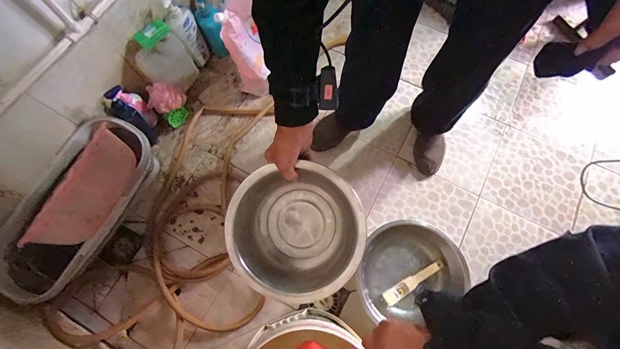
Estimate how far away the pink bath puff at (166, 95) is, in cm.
99.0
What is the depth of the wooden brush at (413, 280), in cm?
88.4
